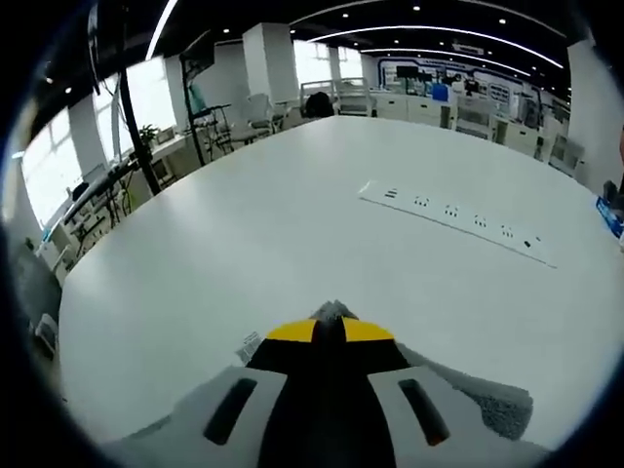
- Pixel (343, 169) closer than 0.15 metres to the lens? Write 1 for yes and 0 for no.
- 0
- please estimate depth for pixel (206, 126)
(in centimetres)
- ~167.7 centimetres
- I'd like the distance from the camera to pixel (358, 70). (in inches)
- ~197.9 inches
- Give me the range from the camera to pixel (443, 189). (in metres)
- ~0.268 metres
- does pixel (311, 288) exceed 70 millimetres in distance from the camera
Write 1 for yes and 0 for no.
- 1
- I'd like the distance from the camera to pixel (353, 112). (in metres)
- ~2.365 metres
